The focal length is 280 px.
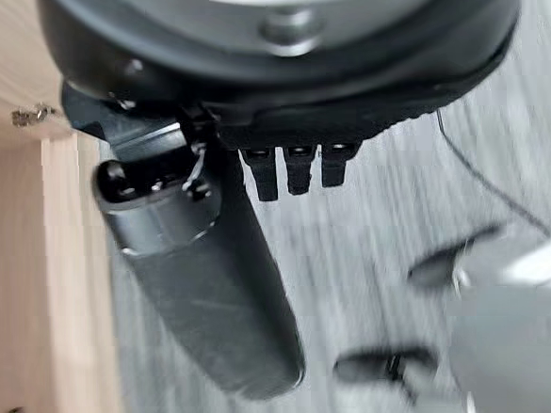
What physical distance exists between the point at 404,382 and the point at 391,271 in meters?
0.207

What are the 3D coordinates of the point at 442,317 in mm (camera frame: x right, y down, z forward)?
(312, 209, 539)

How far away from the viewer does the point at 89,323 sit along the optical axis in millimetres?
574

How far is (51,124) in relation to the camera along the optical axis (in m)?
0.579

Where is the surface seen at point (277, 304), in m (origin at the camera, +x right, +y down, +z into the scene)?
(0.000, 0.030, 0.085)

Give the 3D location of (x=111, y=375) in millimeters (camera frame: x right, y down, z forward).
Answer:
(-362, 374, 599)

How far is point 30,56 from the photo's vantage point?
43.6cm

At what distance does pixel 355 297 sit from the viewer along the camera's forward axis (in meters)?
0.575

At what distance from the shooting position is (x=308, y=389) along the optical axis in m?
0.569

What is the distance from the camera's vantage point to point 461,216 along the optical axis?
557mm

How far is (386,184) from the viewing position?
0.595 m

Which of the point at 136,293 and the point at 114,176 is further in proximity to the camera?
the point at 136,293

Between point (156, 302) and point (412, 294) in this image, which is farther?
point (412, 294)

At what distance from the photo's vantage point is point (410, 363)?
0.537 meters

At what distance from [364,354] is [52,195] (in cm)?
73.5

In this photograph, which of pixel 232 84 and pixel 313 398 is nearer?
pixel 232 84

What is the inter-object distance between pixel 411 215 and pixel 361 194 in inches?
4.09

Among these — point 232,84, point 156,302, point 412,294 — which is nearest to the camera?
point 232,84

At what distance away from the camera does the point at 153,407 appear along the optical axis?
61.7cm

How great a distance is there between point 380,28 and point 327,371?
0.637m

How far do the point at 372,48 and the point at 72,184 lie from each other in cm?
71.0

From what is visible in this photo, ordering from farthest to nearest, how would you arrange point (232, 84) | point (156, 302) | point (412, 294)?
point (412, 294), point (156, 302), point (232, 84)

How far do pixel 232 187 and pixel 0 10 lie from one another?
0.523 m
